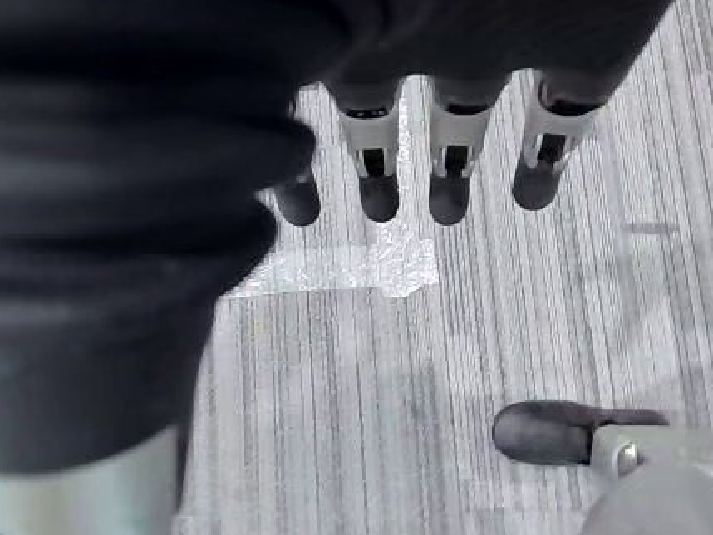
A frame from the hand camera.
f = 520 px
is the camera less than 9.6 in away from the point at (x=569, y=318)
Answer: no
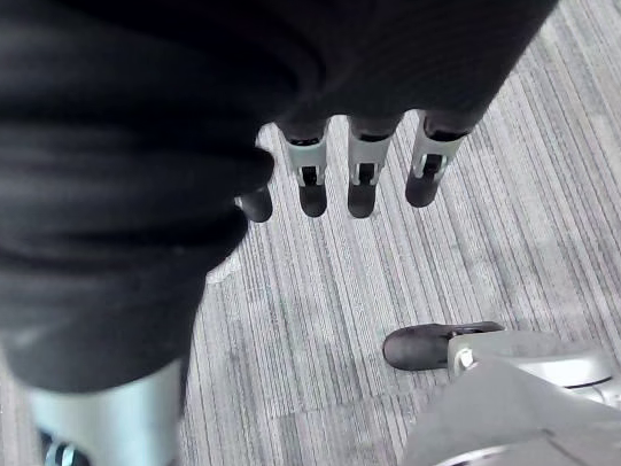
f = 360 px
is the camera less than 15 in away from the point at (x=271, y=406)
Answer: no
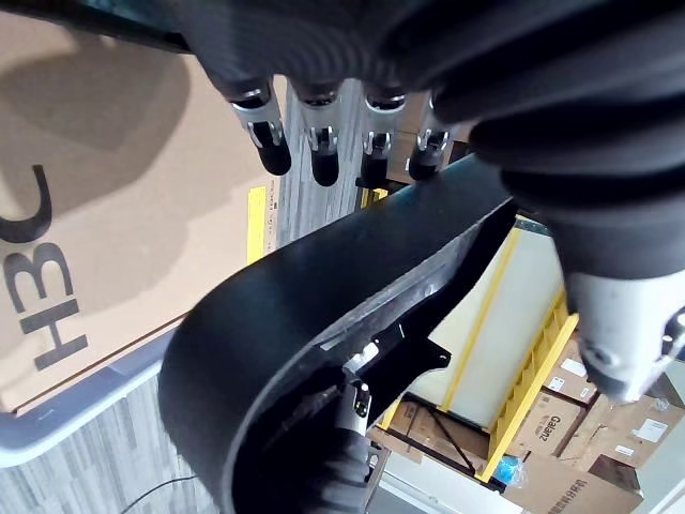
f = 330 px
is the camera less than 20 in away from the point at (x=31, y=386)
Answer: yes
